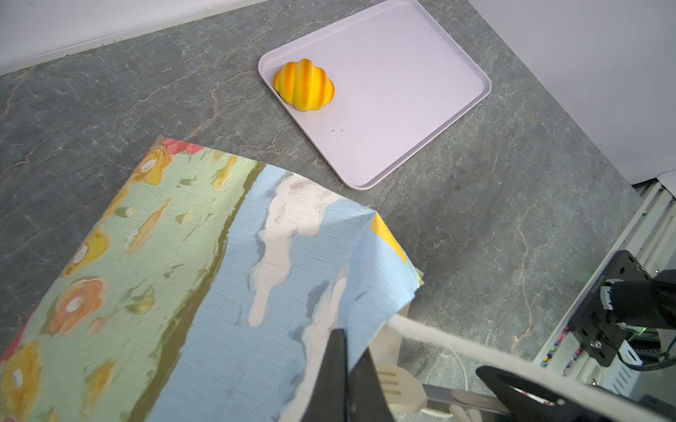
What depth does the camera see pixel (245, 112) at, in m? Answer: 0.364 meters.
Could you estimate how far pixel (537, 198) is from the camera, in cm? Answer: 42.7 centimeters.
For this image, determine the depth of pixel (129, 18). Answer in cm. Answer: 36.8 centimeters.
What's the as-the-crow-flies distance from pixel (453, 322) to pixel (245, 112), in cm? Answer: 41.9 centimeters.
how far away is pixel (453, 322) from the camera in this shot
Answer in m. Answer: 0.333 meters.
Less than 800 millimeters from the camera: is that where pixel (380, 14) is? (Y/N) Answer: Y.
